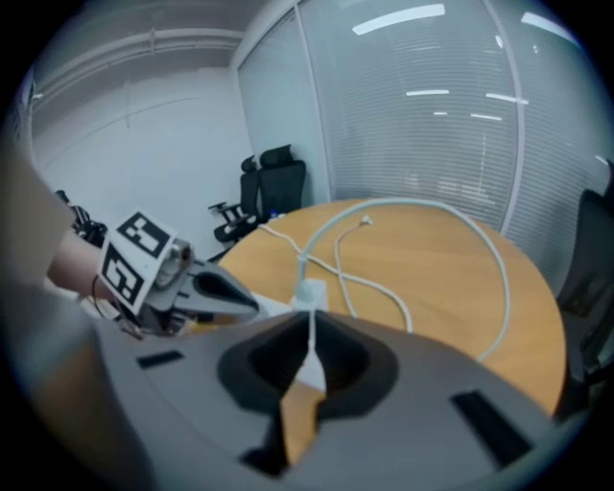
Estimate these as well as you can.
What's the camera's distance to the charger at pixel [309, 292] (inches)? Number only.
6.0
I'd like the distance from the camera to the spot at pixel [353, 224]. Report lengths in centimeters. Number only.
50.5
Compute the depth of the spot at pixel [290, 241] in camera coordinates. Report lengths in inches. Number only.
17.8
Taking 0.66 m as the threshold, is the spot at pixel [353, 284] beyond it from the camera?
No.
